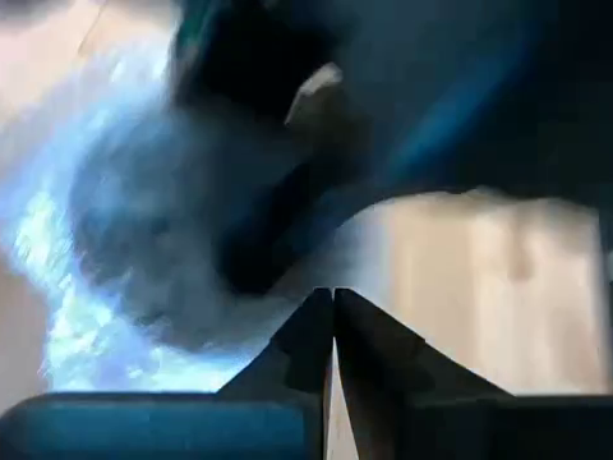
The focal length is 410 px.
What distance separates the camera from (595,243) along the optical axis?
33.5 centimetres

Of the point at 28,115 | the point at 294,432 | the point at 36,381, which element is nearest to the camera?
the point at 294,432

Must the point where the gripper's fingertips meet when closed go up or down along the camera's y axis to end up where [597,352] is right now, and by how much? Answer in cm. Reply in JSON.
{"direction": "down", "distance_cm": 6.6}

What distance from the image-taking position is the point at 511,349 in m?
0.271

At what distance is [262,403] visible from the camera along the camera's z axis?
0.112 feet

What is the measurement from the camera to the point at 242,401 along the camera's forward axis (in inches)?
1.34

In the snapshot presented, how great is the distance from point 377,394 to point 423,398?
1.5 cm

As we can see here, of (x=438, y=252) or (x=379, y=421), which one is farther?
(x=438, y=252)

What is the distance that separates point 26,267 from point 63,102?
0.320ft

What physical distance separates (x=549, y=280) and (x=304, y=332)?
11.39 inches

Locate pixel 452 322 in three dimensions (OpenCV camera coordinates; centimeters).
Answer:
(9.3, 5.9, 26.4)

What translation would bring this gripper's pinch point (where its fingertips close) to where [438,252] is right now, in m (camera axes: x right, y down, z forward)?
(0.082, -0.005, 0.171)

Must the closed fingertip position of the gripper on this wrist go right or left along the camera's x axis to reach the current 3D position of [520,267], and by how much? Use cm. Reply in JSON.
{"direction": "right", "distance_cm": 14.6}

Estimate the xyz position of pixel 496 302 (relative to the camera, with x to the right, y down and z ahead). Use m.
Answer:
(0.128, 0.049, 0.281)

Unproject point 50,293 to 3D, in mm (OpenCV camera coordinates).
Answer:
(-125, 31, 196)

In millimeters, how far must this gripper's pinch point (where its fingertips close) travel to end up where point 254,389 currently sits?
54

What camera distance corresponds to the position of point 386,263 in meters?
0.263

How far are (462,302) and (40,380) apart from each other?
0.242 meters

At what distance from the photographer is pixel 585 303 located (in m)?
0.306

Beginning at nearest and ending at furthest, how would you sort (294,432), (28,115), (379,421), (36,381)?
(294,432), (379,421), (36,381), (28,115)

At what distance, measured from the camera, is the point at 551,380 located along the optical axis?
0.895ft

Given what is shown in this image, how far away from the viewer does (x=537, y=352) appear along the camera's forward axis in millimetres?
277

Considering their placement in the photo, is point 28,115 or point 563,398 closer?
point 563,398

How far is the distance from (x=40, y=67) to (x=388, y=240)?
0.770ft

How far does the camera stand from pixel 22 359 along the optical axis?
183 mm

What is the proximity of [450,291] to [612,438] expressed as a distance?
247 mm

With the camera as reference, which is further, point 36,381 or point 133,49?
point 133,49
